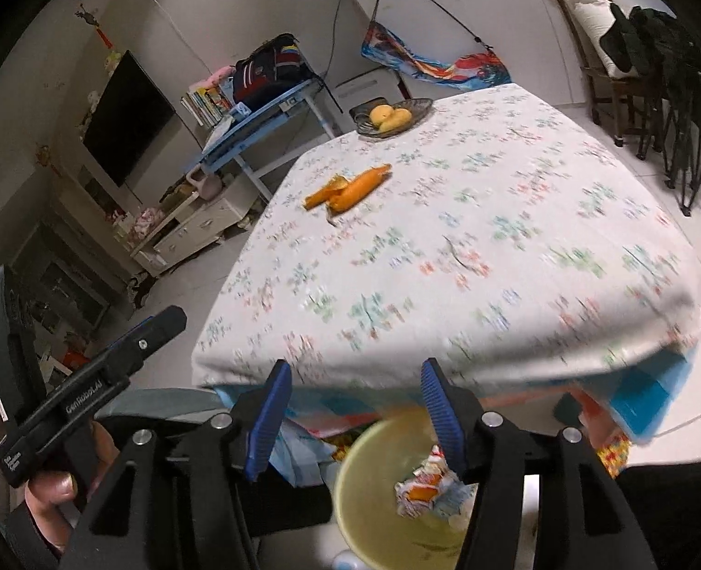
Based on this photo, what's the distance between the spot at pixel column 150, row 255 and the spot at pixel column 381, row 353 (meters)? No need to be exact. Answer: My estimate is 2.76 m.
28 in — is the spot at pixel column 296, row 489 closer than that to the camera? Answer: yes
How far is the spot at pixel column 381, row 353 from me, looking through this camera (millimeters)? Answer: Roughly 183 mm from the viewpoint.
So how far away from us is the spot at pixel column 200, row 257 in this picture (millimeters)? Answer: Estimated at 1972 mm.
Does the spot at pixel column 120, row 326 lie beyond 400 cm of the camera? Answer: no
